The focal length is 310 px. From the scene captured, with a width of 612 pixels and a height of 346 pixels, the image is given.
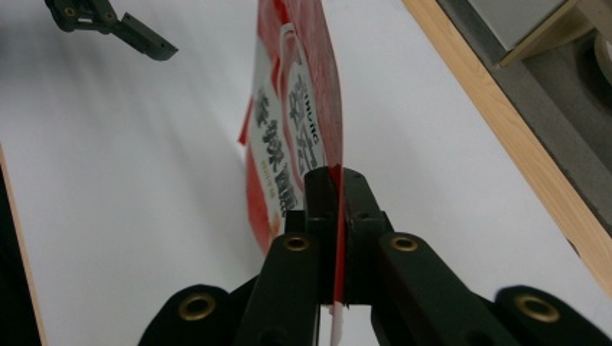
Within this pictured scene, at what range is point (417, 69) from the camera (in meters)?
0.412

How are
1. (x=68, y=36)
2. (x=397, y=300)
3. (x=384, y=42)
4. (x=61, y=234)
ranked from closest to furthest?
(x=397, y=300), (x=61, y=234), (x=68, y=36), (x=384, y=42)

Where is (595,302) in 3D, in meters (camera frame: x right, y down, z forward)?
(0.313, 0.140, 0.337)

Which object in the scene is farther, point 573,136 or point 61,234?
point 573,136

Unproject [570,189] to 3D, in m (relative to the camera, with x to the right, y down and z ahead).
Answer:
(0.355, 0.023, 0.416)

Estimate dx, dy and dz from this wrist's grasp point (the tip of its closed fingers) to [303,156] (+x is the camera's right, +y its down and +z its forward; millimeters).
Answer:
(-10, -14, 35)

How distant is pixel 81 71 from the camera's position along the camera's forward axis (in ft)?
1.027

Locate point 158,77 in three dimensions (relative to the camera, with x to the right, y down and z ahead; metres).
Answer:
(-0.155, -0.101, 0.329)

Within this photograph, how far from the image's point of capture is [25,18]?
0.322 meters

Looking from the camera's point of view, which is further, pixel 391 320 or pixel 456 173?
pixel 456 173

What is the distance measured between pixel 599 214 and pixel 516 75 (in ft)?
2.125

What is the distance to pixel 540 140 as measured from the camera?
1.271 metres

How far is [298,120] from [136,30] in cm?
16.4

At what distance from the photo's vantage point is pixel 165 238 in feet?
0.893

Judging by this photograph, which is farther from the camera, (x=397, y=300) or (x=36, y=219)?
(x=36, y=219)

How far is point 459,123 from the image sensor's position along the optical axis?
39.2 centimetres

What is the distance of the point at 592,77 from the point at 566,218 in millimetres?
1578

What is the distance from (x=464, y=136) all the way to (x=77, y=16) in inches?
15.63

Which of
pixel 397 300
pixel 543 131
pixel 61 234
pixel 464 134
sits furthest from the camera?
pixel 543 131

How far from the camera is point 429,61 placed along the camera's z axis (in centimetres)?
42.2

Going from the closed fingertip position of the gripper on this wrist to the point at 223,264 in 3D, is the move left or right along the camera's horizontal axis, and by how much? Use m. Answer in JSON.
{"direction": "left", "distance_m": 0.081}

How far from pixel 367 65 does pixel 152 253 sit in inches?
12.60

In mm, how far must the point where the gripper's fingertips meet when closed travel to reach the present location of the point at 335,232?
33

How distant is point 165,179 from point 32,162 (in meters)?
0.111

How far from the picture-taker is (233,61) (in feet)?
1.172

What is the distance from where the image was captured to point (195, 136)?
1.029 feet

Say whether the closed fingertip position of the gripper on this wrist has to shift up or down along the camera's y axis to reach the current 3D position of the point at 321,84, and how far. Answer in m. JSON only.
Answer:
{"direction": "up", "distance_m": 0.037}
